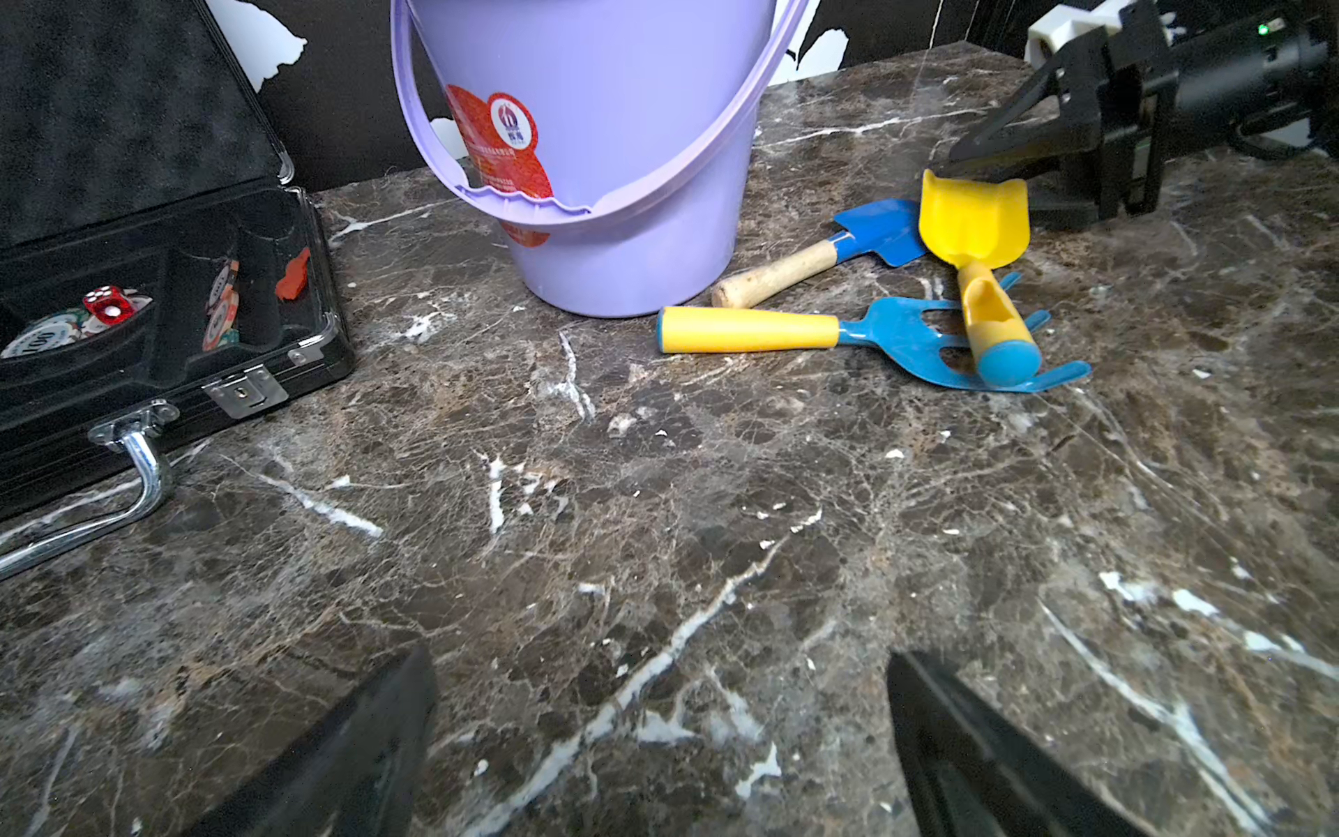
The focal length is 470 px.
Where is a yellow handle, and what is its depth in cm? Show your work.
Location: (694, 329)
Edge pixels: (657, 329), (838, 329)
Apparent span = 838 − 657 = 181 px
Actual span ≈ 10.2 cm
Depth = focal length × actual span ÷ apparent span = 470 × 10.2 ÷ 181 = 26.5 cm
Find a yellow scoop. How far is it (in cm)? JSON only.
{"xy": [973, 216], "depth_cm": 32.0}
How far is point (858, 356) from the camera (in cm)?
27.2
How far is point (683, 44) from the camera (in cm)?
18.8
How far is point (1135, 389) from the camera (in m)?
0.245
